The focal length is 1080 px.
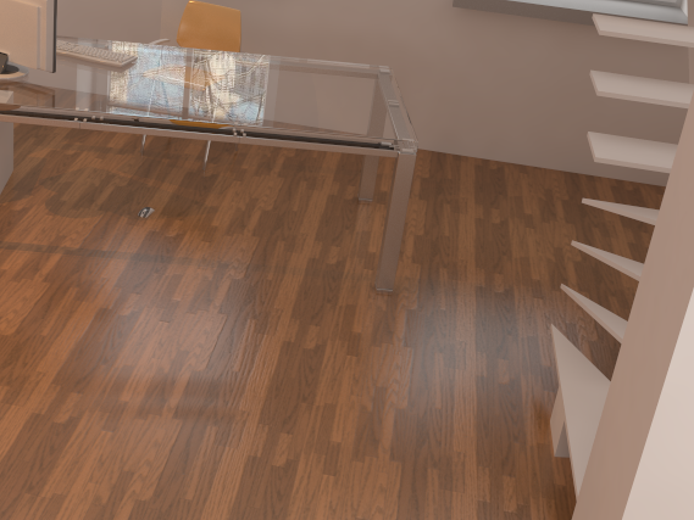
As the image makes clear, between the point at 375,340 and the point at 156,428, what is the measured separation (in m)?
1.14

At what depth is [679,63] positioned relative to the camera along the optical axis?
21.0 ft

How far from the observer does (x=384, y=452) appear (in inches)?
156

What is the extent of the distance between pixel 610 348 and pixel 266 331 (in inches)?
59.4

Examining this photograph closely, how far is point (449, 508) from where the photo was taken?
147 inches

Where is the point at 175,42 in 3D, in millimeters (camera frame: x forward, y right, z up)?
(6622, -1067, 1359)

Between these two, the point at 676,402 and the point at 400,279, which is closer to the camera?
the point at 676,402

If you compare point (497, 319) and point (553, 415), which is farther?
point (497, 319)

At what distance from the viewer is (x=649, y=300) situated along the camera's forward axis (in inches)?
121

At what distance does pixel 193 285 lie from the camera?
484 cm

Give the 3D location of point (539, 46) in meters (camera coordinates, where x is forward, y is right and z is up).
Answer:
(6.43, 1.12, 1.25)

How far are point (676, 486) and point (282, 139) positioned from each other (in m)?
2.34

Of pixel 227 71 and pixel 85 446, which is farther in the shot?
pixel 227 71

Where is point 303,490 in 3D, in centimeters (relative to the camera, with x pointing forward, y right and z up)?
(370, -15, -78)

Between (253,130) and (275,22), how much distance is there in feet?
6.82

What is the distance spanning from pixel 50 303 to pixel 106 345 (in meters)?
0.40

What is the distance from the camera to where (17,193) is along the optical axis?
5.45m

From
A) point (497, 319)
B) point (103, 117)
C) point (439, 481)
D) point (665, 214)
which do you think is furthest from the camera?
point (497, 319)

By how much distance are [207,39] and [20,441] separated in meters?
3.08

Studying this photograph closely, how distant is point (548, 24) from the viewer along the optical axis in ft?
20.9

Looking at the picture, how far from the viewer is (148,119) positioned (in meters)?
4.57

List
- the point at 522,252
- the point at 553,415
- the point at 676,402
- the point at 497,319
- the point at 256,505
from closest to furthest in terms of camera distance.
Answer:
1. the point at 676,402
2. the point at 256,505
3. the point at 553,415
4. the point at 497,319
5. the point at 522,252

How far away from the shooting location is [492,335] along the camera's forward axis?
4.82 meters
